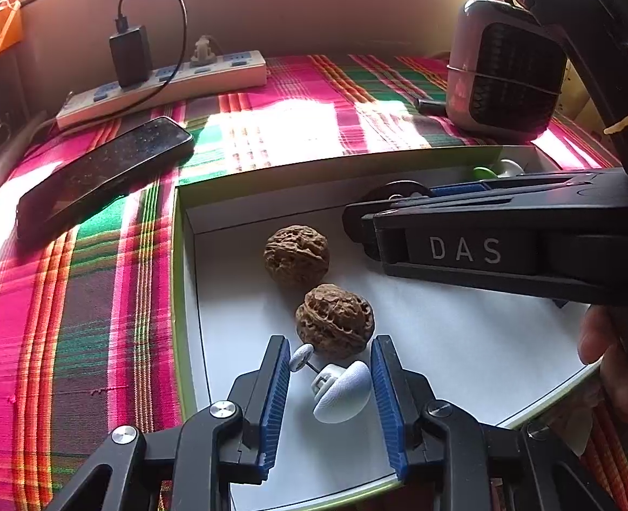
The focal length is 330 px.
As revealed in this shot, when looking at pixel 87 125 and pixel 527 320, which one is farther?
pixel 87 125

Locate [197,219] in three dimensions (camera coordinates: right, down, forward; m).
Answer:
(-0.062, -0.019, 0.169)

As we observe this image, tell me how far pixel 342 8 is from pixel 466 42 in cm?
29.7

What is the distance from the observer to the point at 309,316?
122 mm

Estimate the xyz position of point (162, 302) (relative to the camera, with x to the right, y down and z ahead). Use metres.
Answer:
(-0.075, 0.023, 0.153)

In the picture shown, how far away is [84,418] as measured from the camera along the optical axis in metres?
0.110

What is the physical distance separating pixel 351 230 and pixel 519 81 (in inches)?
8.44

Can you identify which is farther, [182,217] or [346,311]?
[182,217]

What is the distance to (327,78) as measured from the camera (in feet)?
1.150

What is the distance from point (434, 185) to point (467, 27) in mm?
153

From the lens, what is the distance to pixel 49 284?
0.511ft

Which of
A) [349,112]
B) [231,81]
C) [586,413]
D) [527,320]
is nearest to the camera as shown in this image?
[586,413]

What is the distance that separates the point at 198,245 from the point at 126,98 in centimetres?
24.8

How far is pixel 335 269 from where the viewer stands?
0.539 feet

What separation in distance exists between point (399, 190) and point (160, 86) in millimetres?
286

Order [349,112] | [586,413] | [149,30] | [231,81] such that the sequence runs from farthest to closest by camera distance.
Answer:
[149,30]
[231,81]
[349,112]
[586,413]

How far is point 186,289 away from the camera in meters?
0.133

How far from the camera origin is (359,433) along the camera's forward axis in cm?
11.3

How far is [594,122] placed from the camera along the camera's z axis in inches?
22.57

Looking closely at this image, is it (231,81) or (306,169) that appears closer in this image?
(306,169)

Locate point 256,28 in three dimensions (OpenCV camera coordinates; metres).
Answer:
(-0.090, -0.338, 0.408)

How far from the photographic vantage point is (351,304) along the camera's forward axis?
0.123m

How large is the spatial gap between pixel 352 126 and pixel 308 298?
19.0 centimetres
